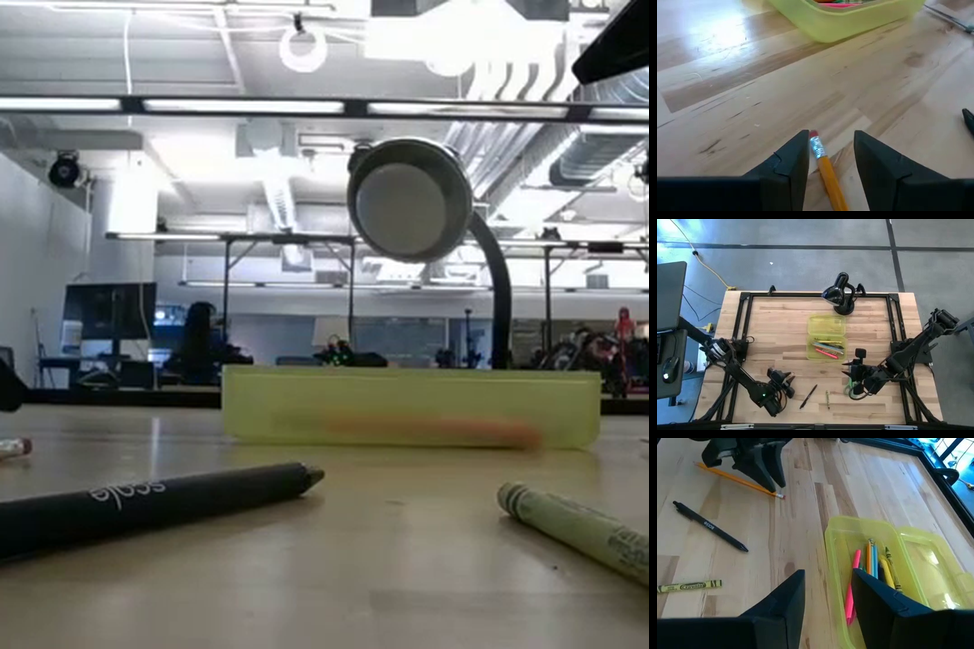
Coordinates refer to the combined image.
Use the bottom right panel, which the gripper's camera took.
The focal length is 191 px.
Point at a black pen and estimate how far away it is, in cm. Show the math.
Position in the image: (710, 526)
Endpoints: (672, 502), (746, 551)
Apparent size = √((746 - 672)² + (551 - 502)²) = 89 px
True size ≈ 14.6 cm
Depth = focal length · true size / apparent size = 191 · 14.6 / 89 = 31.3 cm
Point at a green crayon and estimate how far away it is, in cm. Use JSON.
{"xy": [680, 587], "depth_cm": 24.0}
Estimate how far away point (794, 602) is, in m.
0.070
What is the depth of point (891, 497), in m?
0.482
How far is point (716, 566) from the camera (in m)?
0.271
